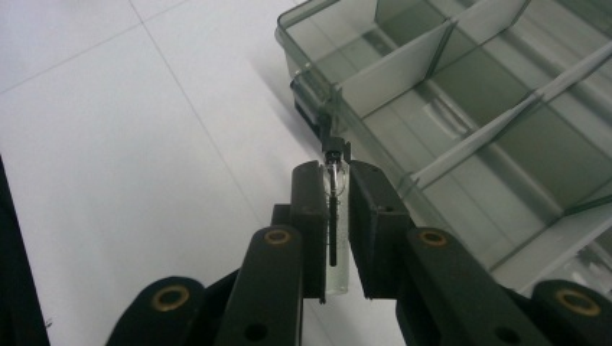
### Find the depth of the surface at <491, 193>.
151 millimeters

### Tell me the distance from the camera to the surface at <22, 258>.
158 millimeters

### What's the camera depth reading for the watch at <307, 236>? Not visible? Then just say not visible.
not visible

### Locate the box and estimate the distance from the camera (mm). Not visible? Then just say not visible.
<468, 92>, 155 millimeters

